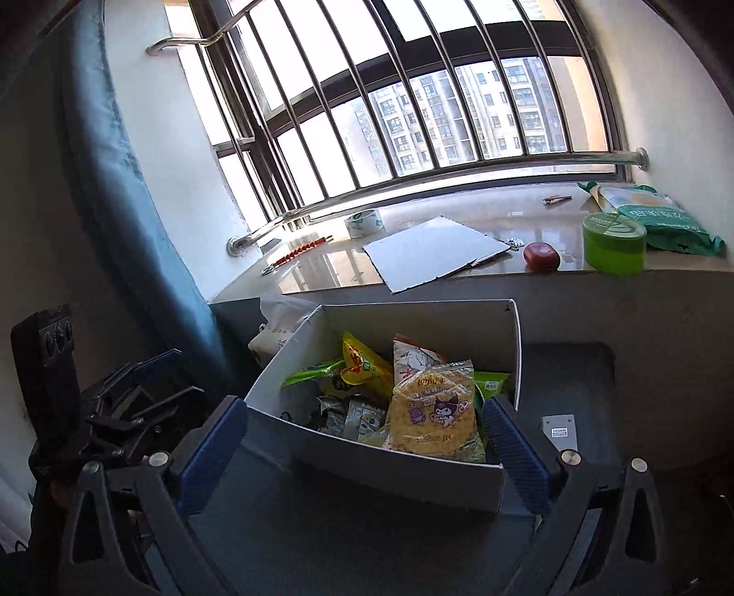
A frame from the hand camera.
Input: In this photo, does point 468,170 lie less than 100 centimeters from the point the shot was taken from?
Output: yes
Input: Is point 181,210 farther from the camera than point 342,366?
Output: yes
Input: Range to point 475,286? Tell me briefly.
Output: It's 37.2 centimeters away.
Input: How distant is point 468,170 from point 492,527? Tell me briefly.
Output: Somewhere around 75.6 centimeters.
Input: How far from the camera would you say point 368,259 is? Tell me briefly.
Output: Estimated at 55.2 centimeters.
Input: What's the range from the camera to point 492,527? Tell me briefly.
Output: Point 492,527 sits about 18.5 centimeters away.
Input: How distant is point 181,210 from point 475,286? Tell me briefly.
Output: Roughly 78.3 centimeters in a straight line.
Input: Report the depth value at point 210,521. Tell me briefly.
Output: It's about 26.0 centimeters away.
